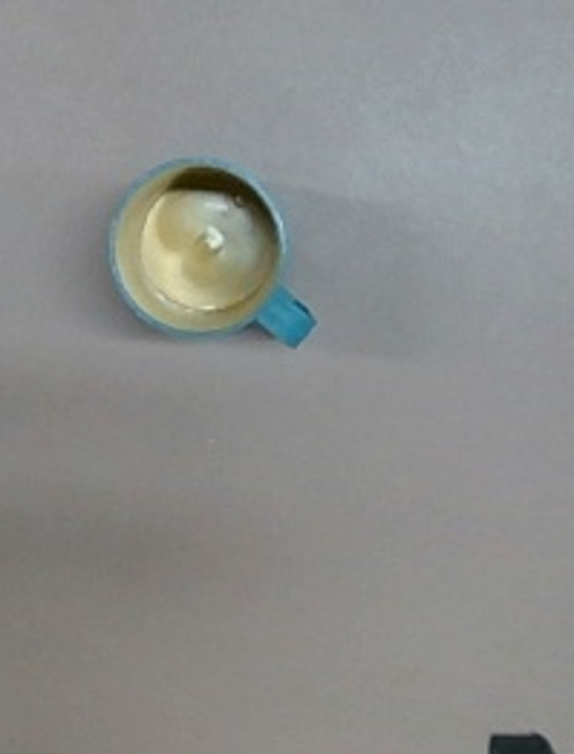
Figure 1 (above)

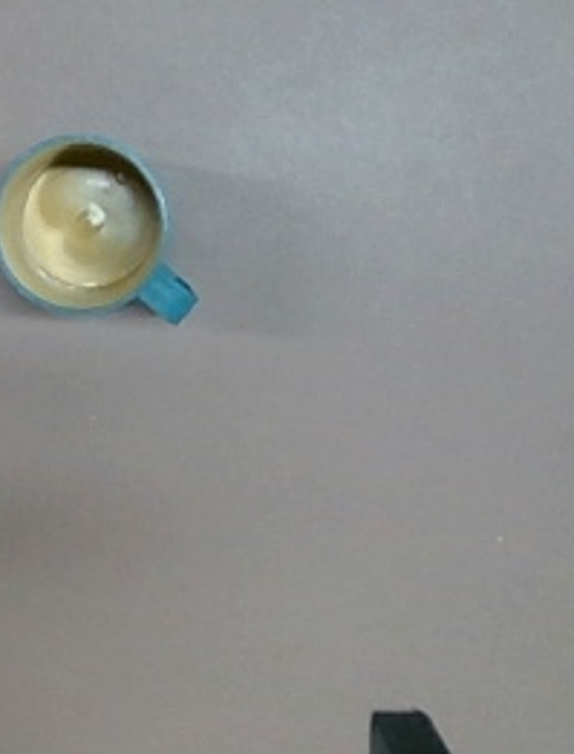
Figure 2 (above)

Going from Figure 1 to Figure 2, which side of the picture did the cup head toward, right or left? Left.
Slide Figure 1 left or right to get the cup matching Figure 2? Left.
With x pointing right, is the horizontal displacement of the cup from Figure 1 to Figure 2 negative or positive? Negative.
